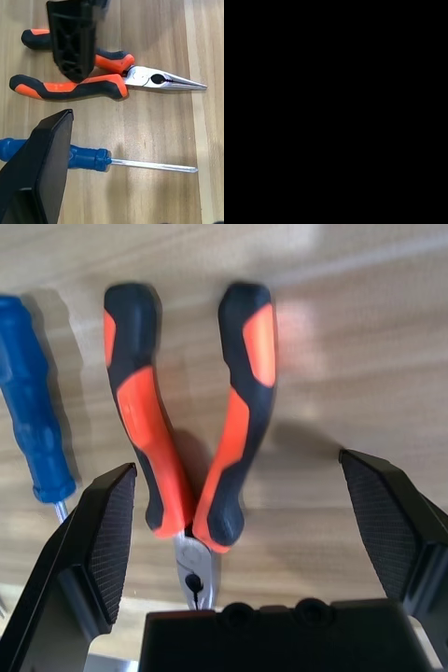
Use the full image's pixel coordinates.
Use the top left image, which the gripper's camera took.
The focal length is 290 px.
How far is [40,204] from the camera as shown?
85 millimetres

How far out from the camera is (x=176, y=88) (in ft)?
0.78

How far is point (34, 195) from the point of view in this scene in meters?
0.08

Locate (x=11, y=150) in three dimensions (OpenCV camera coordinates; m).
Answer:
(-0.079, 0.030, 0.236)

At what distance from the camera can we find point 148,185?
0.748ft

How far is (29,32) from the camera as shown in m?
0.26

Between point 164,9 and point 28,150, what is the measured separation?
20.9cm

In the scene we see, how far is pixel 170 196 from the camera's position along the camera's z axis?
224mm

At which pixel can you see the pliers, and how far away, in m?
(96, 80), 0.242 m

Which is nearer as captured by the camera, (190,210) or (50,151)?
(50,151)

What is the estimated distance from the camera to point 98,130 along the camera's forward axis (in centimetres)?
24.3

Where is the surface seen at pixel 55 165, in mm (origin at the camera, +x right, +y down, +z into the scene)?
(-19, 18, 102)

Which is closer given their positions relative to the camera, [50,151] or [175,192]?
[50,151]

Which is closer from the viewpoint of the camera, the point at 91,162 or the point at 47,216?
the point at 47,216

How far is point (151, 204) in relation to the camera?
22.5 cm

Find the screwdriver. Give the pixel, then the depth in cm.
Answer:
(88,158), 22.7 cm

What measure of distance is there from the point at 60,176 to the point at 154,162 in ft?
0.44

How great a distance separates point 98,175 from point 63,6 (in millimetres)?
132

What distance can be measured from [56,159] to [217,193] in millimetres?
161
